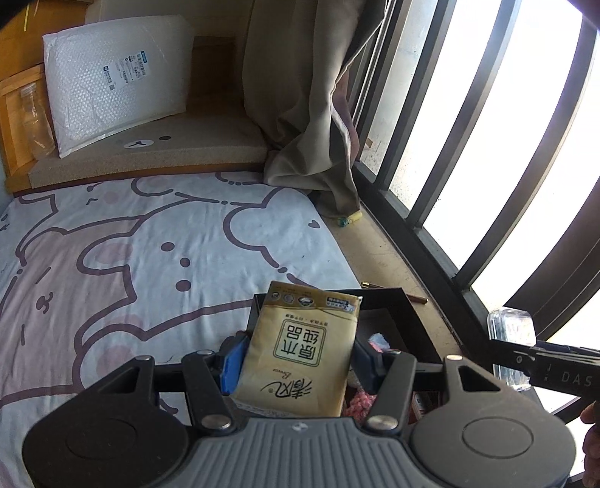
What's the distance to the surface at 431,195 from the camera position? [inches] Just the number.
17.5
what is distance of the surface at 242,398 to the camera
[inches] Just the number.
4.4
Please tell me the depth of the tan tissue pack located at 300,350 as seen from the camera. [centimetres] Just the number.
12.6
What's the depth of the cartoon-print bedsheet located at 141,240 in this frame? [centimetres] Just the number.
38.9
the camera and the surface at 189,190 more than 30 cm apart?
Yes.
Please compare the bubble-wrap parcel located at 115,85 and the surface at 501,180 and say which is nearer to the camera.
surface at 501,180
